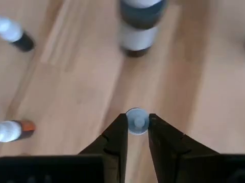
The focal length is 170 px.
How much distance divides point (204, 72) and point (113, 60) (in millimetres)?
100

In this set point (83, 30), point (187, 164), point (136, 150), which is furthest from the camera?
point (83, 30)

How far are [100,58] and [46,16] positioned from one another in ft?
0.268

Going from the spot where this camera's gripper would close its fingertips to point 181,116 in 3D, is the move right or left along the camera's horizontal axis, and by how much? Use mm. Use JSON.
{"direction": "right", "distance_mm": 50}

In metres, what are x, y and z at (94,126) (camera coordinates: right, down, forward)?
(-0.028, 0.036, 0.169)

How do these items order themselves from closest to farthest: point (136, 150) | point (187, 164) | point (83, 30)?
point (187, 164), point (136, 150), point (83, 30)

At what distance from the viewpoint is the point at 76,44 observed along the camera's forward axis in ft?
0.602

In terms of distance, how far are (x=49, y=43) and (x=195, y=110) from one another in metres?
0.175

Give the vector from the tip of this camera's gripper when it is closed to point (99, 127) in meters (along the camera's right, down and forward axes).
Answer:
(-0.035, 0.018, 0.060)

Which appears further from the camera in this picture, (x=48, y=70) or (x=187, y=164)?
(x=48, y=70)

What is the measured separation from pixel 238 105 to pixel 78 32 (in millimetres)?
190

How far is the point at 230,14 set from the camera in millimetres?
191

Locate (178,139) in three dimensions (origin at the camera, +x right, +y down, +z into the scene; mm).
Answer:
(23, 20, 69)

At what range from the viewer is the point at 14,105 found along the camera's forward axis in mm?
172

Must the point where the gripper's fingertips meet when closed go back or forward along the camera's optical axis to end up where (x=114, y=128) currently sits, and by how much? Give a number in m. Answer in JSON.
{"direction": "back", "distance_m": 0.027}

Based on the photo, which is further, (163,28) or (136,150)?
(163,28)

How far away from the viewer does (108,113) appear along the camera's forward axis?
0.171m

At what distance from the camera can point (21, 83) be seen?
0.578 ft

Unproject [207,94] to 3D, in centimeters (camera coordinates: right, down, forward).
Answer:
(9.0, 0.4, 17.5)

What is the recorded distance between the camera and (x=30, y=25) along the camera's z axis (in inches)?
7.37

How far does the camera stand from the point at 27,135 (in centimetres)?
16.0

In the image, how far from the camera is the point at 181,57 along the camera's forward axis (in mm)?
182

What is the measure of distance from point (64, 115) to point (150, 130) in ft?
0.356

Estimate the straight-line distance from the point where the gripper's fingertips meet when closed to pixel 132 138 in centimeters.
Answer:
6.4

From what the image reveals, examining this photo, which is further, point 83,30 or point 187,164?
point 83,30

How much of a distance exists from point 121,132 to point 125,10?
8.0cm

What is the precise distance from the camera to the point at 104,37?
7.29 inches
